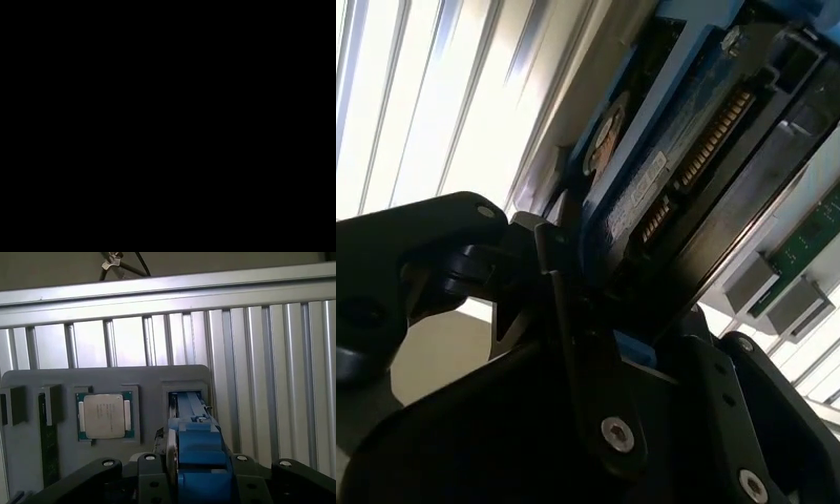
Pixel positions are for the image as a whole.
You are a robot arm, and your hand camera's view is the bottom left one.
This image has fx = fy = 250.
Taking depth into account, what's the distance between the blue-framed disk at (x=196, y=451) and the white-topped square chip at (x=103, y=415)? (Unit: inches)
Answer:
6
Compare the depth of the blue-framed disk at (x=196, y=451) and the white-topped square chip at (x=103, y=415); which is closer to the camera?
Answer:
blue-framed disk
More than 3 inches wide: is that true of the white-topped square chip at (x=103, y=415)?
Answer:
No.
